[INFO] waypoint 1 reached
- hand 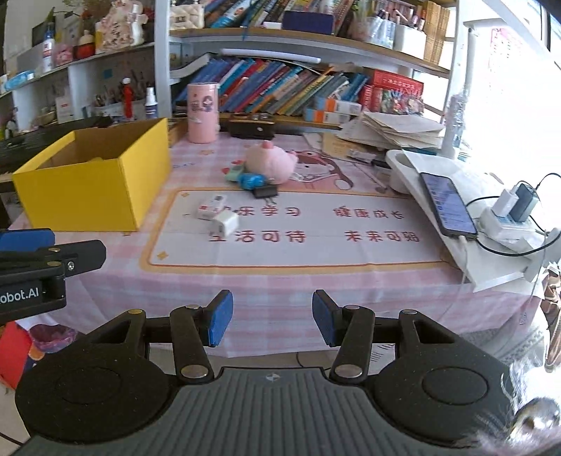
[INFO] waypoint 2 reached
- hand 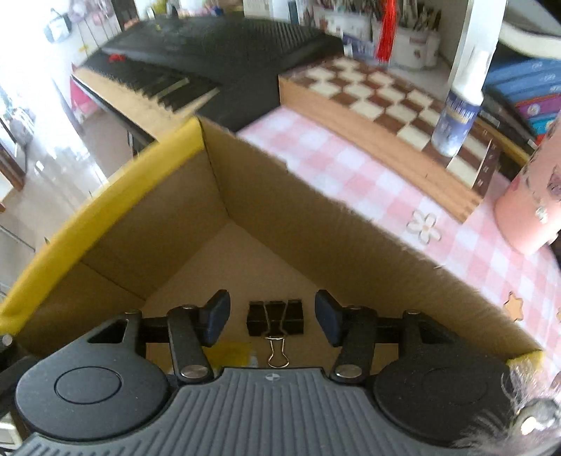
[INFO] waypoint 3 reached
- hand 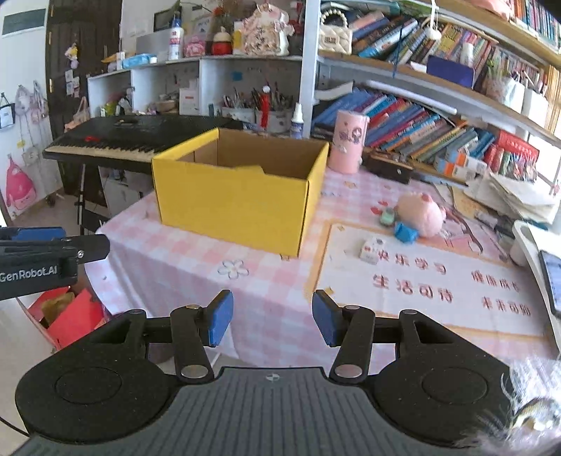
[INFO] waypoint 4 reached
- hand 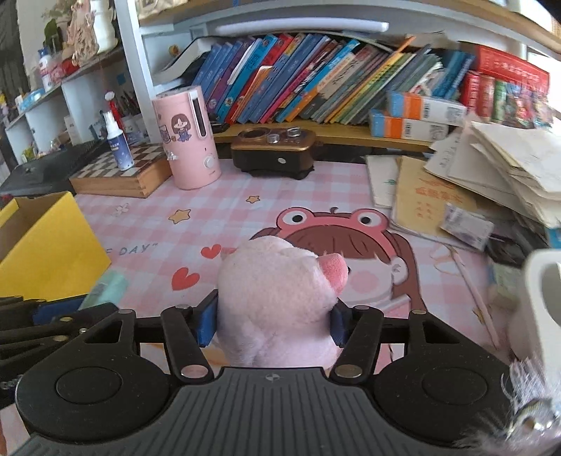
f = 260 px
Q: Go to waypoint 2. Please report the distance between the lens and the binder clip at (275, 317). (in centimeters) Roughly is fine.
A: around 19 cm
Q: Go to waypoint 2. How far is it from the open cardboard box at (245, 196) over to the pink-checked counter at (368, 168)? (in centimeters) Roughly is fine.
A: around 16 cm
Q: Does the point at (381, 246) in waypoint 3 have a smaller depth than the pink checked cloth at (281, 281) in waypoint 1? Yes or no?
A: no
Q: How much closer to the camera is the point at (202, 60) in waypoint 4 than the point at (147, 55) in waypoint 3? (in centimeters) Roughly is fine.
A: 41 cm
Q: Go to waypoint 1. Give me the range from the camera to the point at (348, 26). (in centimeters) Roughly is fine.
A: around 62 cm
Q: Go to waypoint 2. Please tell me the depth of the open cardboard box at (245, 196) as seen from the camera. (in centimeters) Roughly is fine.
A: around 18 cm
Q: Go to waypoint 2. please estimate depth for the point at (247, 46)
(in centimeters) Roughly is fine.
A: around 37 cm
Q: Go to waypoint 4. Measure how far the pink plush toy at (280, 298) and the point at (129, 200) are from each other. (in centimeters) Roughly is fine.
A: around 42 cm
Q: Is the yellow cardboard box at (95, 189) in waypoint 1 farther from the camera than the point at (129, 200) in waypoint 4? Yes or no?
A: no
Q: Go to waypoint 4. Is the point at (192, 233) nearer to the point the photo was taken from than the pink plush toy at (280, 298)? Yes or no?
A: no
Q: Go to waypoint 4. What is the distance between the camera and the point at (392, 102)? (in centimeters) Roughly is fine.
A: around 37 cm
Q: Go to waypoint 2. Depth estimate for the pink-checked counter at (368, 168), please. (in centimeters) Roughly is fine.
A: around 27 cm
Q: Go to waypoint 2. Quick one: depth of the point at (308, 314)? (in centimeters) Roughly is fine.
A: around 19 cm
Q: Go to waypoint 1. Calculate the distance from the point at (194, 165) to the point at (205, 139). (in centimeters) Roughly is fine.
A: around 15 cm
